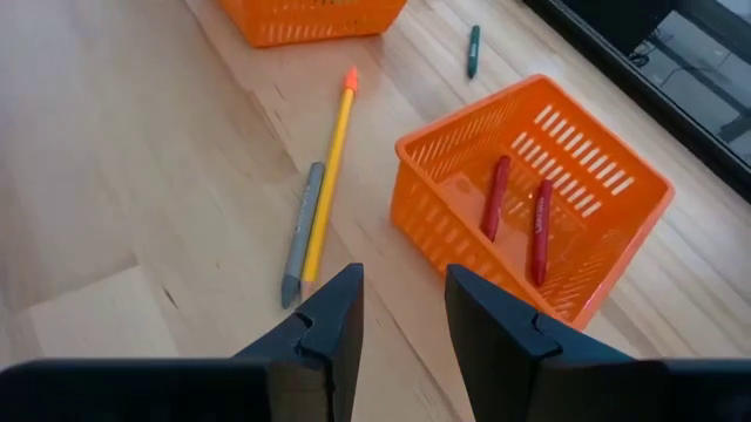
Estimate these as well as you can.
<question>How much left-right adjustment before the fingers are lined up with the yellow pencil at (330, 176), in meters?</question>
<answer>I'd say 0.036 m to the left.</answer>
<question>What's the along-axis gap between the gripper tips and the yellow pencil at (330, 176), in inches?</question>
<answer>4.8 in forward.</answer>
